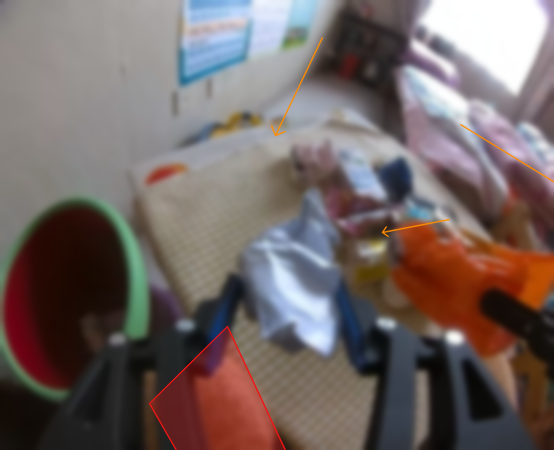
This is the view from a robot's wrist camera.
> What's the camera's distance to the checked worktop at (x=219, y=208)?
Approximately 299 mm.
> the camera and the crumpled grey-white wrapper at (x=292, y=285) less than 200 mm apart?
Yep.
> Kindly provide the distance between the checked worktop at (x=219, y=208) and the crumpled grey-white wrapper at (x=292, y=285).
Approximately 223 mm.
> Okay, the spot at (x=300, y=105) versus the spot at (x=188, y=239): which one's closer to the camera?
The spot at (x=188, y=239).
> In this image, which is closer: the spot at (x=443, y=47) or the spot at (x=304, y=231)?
The spot at (x=304, y=231).
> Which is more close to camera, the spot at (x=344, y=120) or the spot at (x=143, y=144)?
The spot at (x=344, y=120).
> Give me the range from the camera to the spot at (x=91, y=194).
Approximately 470 mm.
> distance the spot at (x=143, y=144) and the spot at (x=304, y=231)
Approximately 654 mm.
